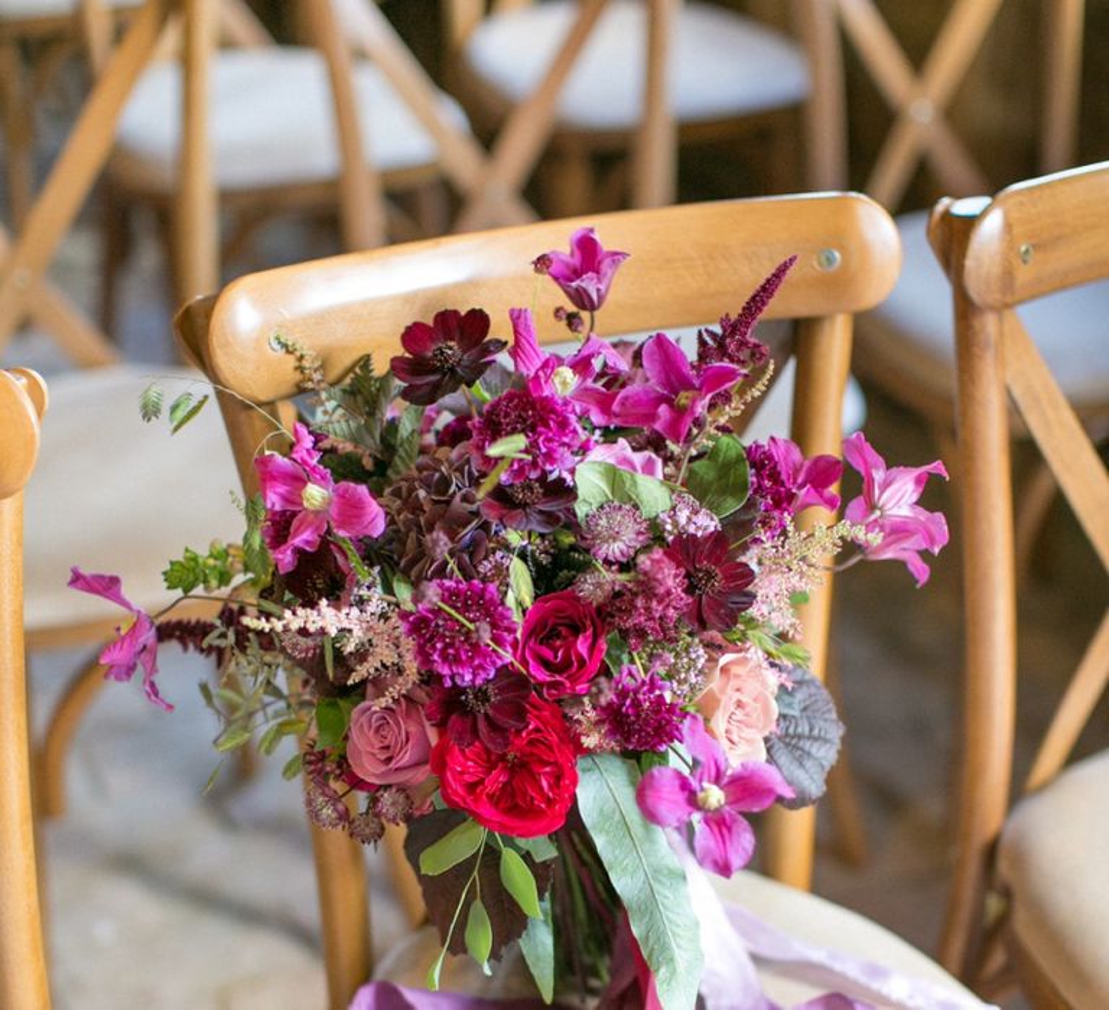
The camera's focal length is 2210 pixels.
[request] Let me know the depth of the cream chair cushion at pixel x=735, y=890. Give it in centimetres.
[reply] 140.8 cm
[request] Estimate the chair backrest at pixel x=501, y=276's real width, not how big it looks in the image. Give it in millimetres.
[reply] 411 mm
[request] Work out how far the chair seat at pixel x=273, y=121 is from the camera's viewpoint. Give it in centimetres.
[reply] 255.1 cm
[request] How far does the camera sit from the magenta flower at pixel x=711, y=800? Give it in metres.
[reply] 1.063 m
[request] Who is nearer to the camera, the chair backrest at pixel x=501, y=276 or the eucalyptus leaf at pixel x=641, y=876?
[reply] the eucalyptus leaf
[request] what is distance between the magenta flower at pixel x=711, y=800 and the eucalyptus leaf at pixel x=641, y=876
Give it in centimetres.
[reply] 6.0 cm
